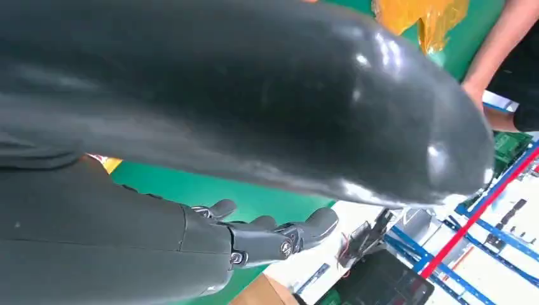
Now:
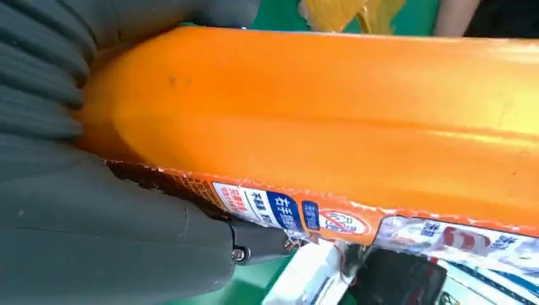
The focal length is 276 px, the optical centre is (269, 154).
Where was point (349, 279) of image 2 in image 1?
[344, 270]
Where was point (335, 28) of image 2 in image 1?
[397, 28]
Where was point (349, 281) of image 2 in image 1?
[343, 272]
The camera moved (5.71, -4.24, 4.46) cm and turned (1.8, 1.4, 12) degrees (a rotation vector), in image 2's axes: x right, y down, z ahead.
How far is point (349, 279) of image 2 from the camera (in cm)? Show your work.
Same point in image 1: (344, 270)
Lens distortion: small
Without the rotation = (344, 270) rotated by (-1.8, -1.4, -12) degrees = (361, 262)
Disparity in y = 262 - 279 = -17 px
Pixels from centre = 262 - 154 = 108 px
Depth = (focal length · move down - pixels from centre · move ahead) / disparity = (276 · (-4.24) - 108 · 4.46) / (-17) = (-1170.24 - 481.68) / (-17) = -1651.92 / (-17) = 97.2 cm
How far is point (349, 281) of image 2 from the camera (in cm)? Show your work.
Same point in image 1: (343, 272)
Lens distortion: small
Without the rotation = (343, 272) rotated by (-1.8, -1.4, -12) degrees = (361, 264)
Disparity in y = 264 - 281 = -17 px
Pixels from centre = 264 - 154 = 110 px
Depth = (focal length · move down - pixels from centre · move ahead) / disparity = (276 · (-4.24) - 110 · 4.46) / (-17) = (-1170.24 - 490.6) / (-17) = -1660.84 / (-17) = 97.7 cm
